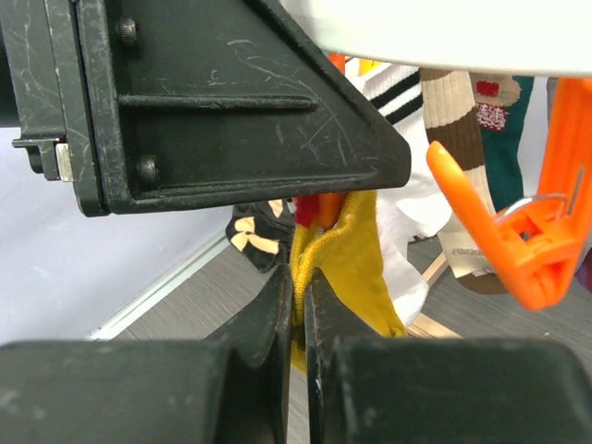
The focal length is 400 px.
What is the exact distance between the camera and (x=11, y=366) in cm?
3.4

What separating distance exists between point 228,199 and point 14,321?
2.136ft

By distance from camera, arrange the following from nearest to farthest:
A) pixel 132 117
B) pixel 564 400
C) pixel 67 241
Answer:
pixel 564 400 → pixel 132 117 → pixel 67 241

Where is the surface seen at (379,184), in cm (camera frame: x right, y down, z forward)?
(2.5, -1.1, 11.7)

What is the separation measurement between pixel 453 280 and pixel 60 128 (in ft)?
1.806

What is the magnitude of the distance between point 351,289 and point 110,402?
0.416ft

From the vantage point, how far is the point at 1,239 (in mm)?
542

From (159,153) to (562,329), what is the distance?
541mm

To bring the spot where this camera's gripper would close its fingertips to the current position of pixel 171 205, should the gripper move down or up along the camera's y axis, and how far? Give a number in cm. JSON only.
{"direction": "up", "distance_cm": 2.4}

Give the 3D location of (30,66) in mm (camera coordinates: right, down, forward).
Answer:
(-58, -34, 89)

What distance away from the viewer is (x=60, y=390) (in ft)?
0.106

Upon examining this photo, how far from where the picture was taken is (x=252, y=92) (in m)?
0.101

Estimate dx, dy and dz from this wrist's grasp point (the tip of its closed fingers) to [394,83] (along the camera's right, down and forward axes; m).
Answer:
(0.057, -0.101, 0.085)

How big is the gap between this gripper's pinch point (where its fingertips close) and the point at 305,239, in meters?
0.023

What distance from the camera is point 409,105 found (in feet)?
0.803

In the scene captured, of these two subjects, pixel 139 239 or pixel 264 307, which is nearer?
pixel 264 307

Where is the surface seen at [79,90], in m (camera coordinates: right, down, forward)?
(-0.047, -0.028, 0.087)

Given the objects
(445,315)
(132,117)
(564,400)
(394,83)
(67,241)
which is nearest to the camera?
(564,400)

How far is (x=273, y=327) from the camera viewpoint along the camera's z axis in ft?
0.290

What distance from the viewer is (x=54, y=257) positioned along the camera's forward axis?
595 mm

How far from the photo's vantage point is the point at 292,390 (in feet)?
1.612

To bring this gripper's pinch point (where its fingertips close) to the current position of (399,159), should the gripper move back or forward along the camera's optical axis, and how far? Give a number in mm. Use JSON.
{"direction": "back", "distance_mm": 32}

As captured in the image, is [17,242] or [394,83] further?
[17,242]

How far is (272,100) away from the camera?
10.2cm

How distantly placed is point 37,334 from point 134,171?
66.4 cm
